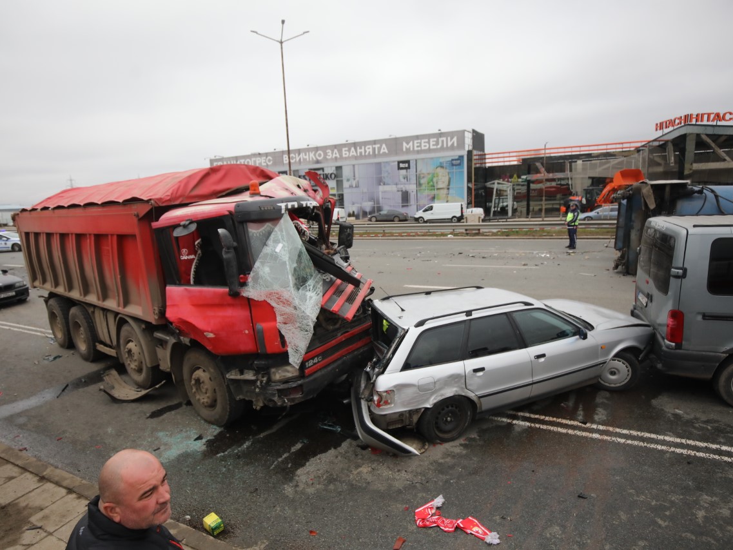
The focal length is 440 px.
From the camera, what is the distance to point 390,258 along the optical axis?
18.8 metres

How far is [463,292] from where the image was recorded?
6187 millimetres

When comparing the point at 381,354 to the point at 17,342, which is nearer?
the point at 381,354

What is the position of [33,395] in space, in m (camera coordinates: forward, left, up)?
(6.94, 5.40, -1.95)

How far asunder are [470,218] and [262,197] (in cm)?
3281

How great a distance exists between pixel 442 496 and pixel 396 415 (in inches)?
34.2

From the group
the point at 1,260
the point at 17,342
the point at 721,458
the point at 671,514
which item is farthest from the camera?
the point at 1,260

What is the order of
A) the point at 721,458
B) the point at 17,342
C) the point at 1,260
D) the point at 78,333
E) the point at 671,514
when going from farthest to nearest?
the point at 1,260, the point at 17,342, the point at 78,333, the point at 721,458, the point at 671,514

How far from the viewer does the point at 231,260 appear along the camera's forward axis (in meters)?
4.34

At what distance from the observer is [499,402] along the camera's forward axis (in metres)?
5.04

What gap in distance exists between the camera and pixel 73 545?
190cm

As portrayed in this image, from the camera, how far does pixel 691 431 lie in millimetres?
4943

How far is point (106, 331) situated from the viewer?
7.41 meters

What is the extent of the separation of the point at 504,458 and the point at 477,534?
1.16 meters

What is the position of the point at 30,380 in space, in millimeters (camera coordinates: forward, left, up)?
(7575, 5947, -1858)

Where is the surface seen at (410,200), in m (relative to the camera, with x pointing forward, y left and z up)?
(45.01, -4.47, 7.62)

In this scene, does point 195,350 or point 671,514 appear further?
point 195,350

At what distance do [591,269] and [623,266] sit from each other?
88 centimetres

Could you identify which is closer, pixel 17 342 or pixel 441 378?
pixel 441 378

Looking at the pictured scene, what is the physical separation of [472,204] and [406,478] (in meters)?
40.6

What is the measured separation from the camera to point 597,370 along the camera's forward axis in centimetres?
555

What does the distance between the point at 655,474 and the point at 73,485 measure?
18.7 ft

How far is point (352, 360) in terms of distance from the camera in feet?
17.8
